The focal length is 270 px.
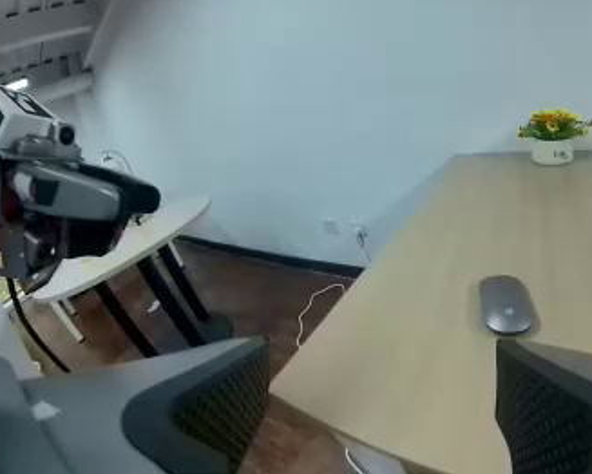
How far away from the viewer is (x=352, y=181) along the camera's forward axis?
4.423 feet

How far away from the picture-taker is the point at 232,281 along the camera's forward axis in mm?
2320

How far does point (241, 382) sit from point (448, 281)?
378 millimetres

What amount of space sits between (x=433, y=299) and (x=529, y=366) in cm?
33.5

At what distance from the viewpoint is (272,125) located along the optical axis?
1504mm

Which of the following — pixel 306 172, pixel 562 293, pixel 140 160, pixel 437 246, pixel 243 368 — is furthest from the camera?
pixel 140 160

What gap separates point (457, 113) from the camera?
0.835 meters

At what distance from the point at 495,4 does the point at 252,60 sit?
121.4cm

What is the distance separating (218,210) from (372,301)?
2.138 meters

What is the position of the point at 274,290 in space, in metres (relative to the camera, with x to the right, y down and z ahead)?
(-0.160, 0.378, 1.999)

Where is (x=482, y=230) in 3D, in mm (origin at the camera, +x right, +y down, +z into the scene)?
(351, -7, 438)

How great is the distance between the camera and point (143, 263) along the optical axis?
125.1 cm

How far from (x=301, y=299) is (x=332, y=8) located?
63.85 inches

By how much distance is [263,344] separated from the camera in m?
0.095

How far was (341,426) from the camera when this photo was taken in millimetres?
257

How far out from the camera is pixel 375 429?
0.779 ft

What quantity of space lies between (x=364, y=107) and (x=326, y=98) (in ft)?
0.676

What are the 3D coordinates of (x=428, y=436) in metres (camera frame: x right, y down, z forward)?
(0.108, 0.192, 0.206)

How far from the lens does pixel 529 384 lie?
0.051 m

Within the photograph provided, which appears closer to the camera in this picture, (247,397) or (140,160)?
(247,397)

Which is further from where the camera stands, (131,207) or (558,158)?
(558,158)

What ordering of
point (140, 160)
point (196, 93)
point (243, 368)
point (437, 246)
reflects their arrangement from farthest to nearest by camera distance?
point (140, 160)
point (196, 93)
point (437, 246)
point (243, 368)

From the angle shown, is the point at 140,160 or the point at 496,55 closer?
the point at 496,55
